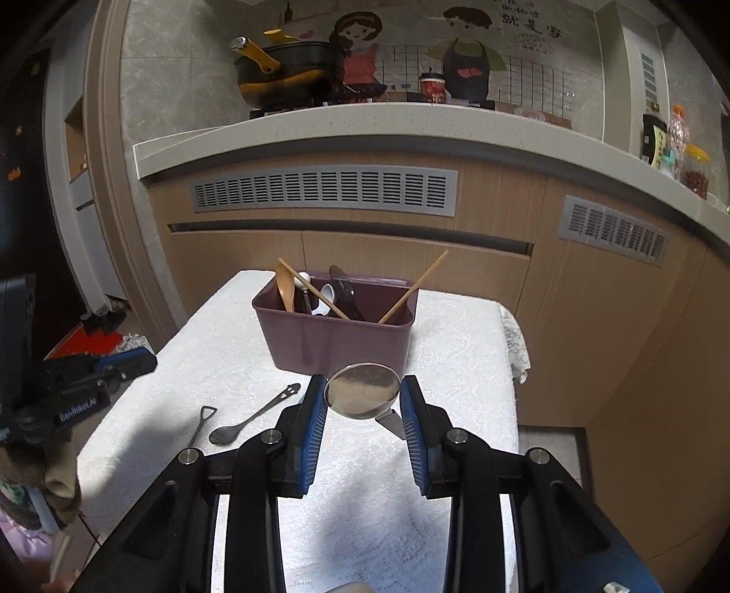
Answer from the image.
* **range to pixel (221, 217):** 568 mm
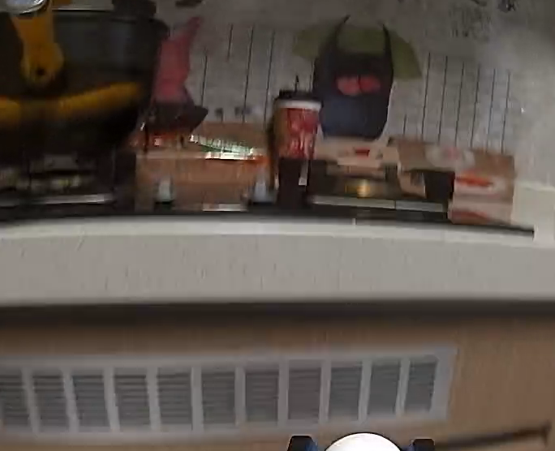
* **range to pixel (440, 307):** 430 mm
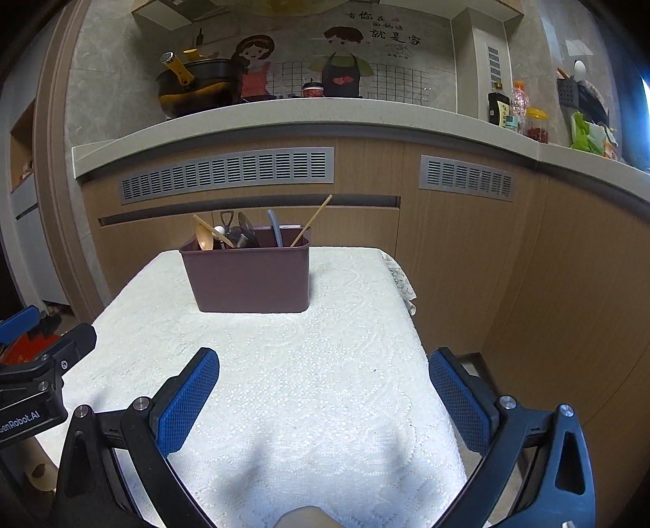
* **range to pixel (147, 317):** 338 mm
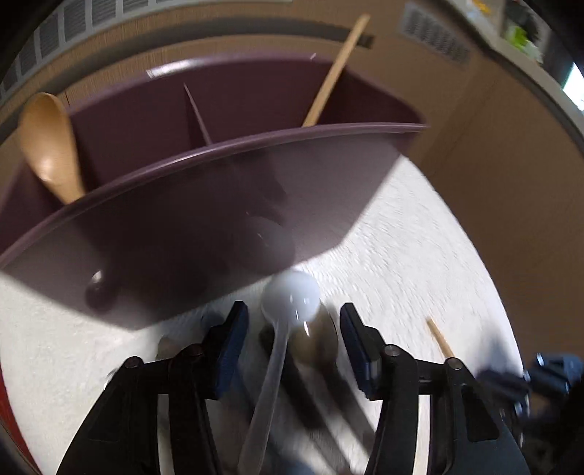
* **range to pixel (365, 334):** 91 mm
